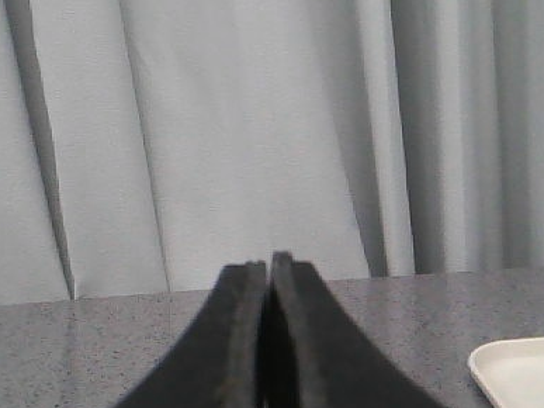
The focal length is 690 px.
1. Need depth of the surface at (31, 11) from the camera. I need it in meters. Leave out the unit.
0.599
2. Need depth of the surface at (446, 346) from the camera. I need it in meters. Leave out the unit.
0.489
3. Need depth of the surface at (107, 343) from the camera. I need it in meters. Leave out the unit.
0.540
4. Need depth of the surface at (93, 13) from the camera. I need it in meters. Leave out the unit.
0.599
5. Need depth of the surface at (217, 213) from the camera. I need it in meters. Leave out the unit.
0.657
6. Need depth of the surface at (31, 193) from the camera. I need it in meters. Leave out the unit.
0.633
